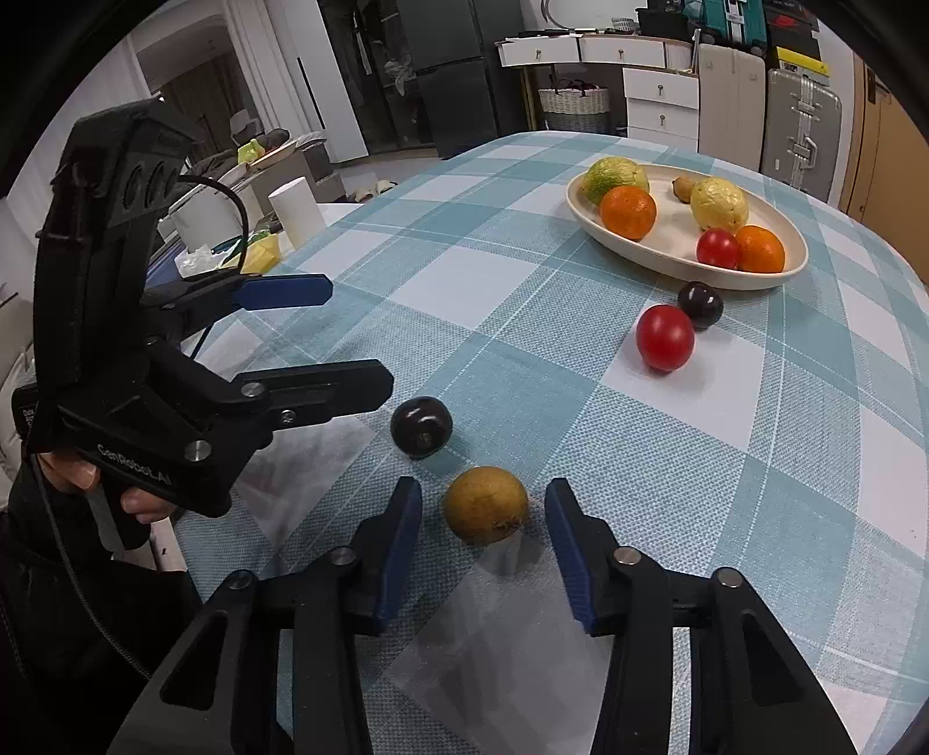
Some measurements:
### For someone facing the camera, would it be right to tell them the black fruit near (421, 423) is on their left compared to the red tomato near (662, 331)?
no

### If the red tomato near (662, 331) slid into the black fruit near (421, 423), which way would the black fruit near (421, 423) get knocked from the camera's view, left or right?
left

